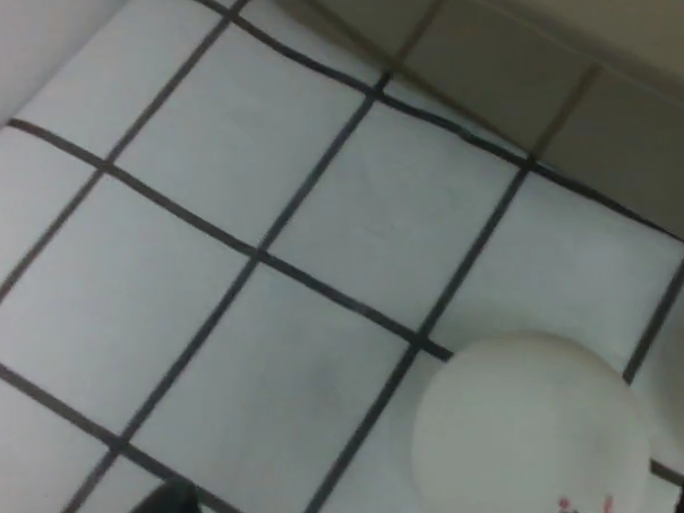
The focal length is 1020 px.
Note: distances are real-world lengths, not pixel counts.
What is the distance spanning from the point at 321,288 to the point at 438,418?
0.191 feet

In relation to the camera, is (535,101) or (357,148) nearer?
(535,101)

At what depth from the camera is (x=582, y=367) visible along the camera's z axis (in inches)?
6.53

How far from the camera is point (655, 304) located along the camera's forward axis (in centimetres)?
20.3

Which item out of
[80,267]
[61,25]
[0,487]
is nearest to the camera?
[0,487]

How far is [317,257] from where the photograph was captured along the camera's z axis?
217mm

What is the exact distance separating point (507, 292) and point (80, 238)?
0.092 meters

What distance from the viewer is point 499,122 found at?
21.4cm

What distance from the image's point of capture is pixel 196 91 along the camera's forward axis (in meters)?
0.240

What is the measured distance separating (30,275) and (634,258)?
127 millimetres

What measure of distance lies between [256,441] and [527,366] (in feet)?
0.202

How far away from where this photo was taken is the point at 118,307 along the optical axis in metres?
0.216

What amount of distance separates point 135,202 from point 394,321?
64 mm

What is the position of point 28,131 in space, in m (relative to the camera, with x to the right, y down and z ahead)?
(-0.070, -0.028, 0.239)

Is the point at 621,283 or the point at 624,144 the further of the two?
the point at 621,283

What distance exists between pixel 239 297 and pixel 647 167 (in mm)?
87

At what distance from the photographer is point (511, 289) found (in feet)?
0.683

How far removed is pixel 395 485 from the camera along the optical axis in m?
0.191

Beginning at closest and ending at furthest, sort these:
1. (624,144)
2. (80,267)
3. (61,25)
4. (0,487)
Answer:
(624,144) → (0,487) → (80,267) → (61,25)

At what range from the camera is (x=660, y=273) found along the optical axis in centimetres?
20.6

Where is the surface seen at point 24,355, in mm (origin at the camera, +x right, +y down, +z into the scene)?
(-64, 20, 213)

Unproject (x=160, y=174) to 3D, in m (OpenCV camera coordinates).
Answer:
(-0.040, -0.018, 0.230)
